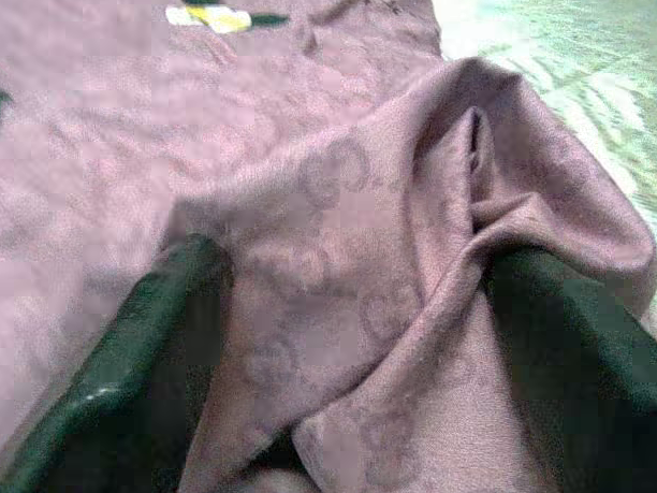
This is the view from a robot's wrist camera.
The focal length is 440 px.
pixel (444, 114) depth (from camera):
118 millimeters.
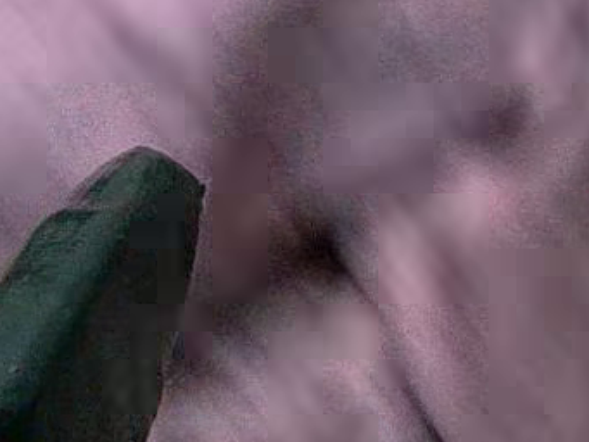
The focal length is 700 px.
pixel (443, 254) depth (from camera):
123 millimeters.
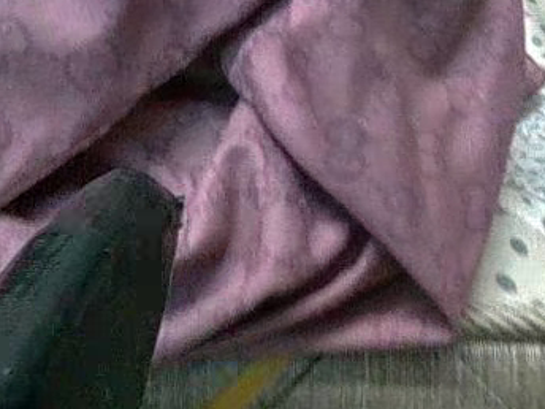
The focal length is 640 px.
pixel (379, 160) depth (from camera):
177 millimeters.
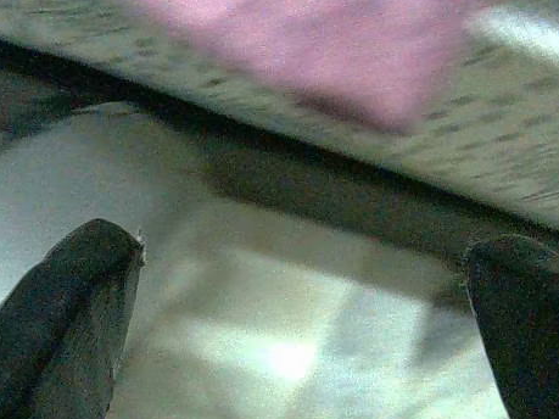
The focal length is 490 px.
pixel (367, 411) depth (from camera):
487 millimeters.
